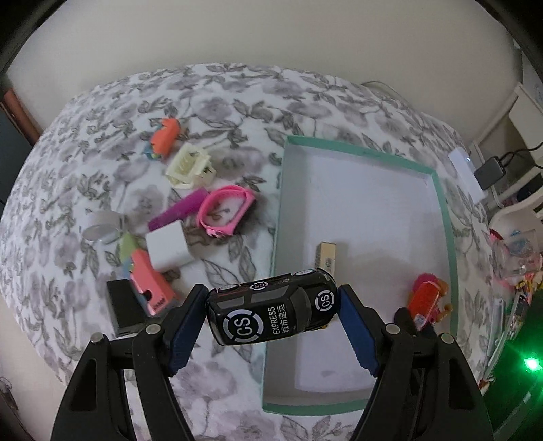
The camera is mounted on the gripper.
The photo places the spot at pixel [247, 154] at a depth of 25.6 centimeters.
The spot at pixel [396, 229] sits 22.5 centimeters from the camera.
The spot at pixel [260, 364] sits 17.6 centimeters from the camera.
Checking the spot at pixel [122, 300] against the spot at pixel [384, 304], the farther from the camera turns out to be the spot at pixel [384, 304].
The vector from the spot at pixel [247, 154] to the spot at pixel [122, 300] has a length of 22.4 centimeters.
